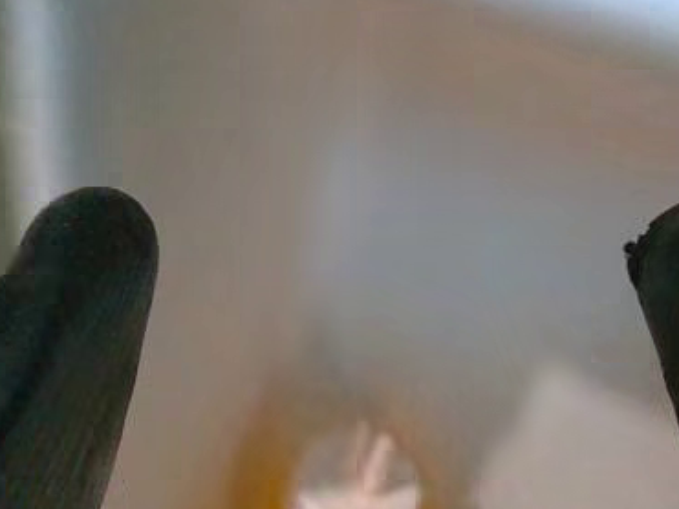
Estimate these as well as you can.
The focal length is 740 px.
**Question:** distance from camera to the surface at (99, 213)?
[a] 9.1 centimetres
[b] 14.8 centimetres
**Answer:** a

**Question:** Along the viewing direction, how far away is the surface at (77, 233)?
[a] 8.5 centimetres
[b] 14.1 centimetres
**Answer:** a

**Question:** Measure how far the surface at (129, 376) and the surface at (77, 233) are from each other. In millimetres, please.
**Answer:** 19 millimetres

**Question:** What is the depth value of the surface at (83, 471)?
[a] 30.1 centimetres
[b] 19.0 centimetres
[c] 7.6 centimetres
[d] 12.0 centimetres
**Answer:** c

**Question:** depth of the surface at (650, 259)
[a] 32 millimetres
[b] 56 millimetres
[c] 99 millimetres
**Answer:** c

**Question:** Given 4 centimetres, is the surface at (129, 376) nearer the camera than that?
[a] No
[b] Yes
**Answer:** a

